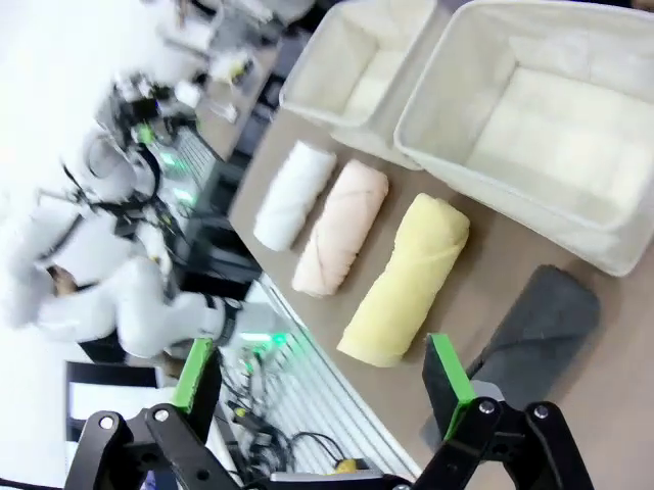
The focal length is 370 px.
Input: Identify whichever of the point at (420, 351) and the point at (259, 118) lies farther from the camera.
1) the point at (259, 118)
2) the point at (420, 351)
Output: 1
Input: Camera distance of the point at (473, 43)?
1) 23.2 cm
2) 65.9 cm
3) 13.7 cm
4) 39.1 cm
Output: 4
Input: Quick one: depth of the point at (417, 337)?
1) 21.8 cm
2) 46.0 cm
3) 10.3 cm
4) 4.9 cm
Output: 2
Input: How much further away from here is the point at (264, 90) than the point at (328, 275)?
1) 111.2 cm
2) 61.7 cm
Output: 1
